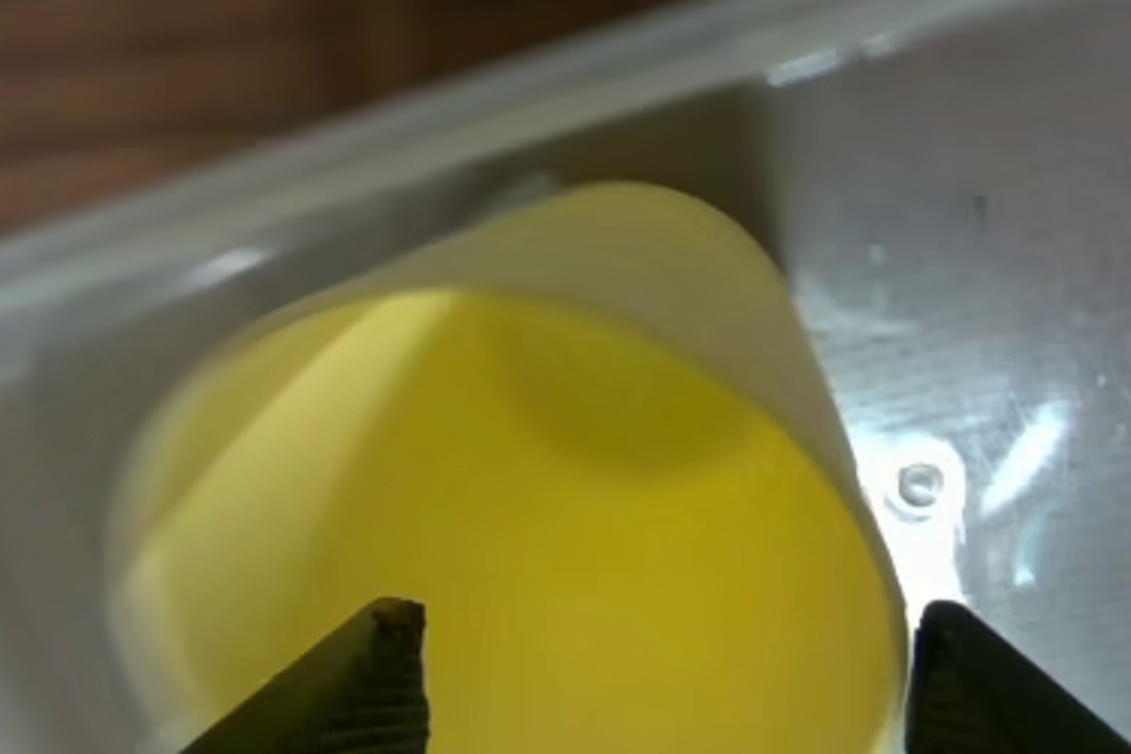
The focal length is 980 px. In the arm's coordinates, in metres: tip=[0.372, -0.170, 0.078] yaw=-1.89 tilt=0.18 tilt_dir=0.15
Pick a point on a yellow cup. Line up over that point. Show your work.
Yellow cup: at (517, 438)
Where the gripper would land: (679, 381)
Error right in the image ≈ -0.026 m
Error up in the image ≈ -0.008 m
Image right, in the arm's axes = (cos(yaw), sin(yaw)) = (cos(-1.89), sin(-1.89)) = (-0.314, -0.949)
Image up, in the arm's axes = (-sin(yaw), cos(yaw)) = (0.949, -0.314)
Move = error right * image right + error up * image up = -0.026 * (-0.314, -0.949) + (-0.008) * (0.949, -0.314) = (0.001, 0.027) m
Target = tip + move = (0.372, -0.170) + (0.001, 0.027) = (0.373, -0.143) m
Length of the move = sqrt(0.001^2 + 0.027^2) = 0.027 m
Lined up before the move (within 0.02 m)? 0.027 >= 0.02, so no
